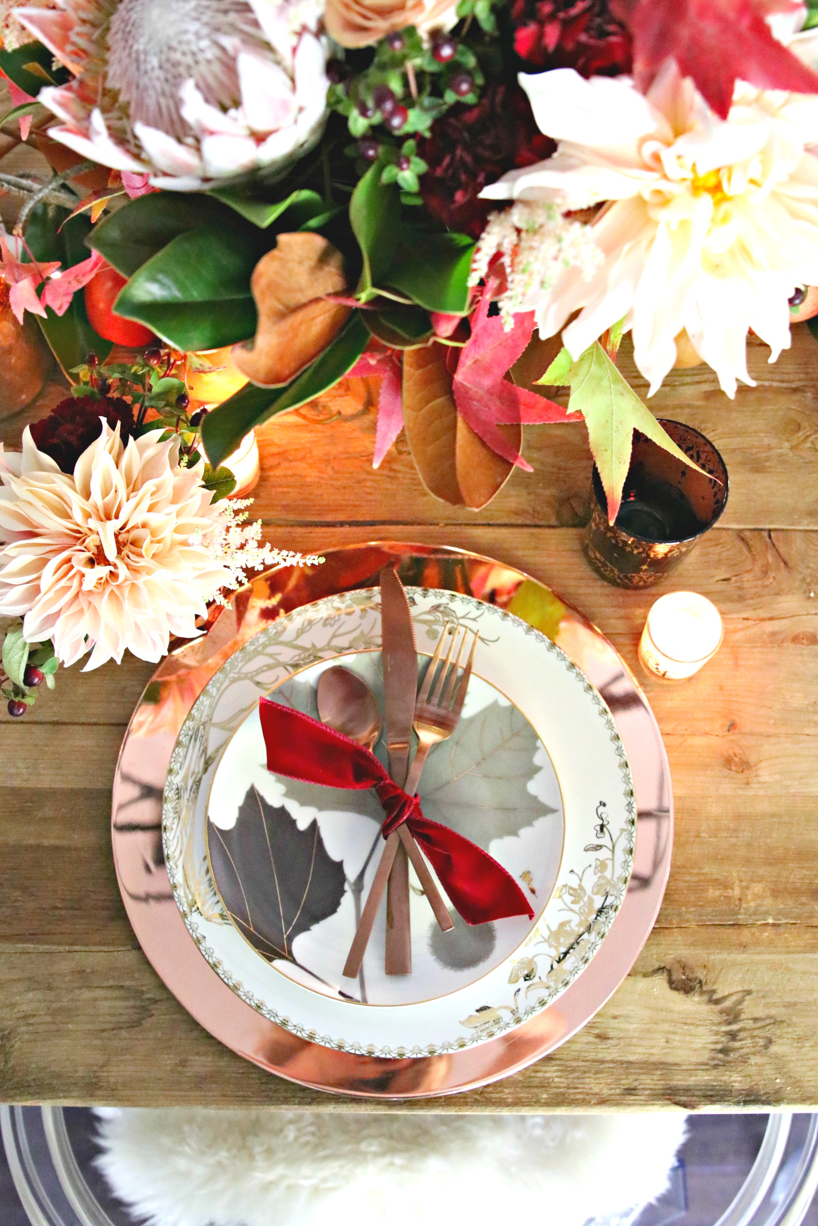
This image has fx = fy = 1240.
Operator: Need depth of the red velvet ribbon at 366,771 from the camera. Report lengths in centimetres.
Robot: 67.6
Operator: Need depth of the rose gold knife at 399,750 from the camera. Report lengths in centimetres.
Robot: 70.3
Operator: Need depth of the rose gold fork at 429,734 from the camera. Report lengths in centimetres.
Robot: 70.3
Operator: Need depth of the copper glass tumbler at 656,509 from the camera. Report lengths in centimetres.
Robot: 76.3
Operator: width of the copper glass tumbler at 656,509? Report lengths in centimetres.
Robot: 7.6
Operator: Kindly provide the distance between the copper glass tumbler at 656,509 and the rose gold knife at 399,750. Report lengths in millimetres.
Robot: 221
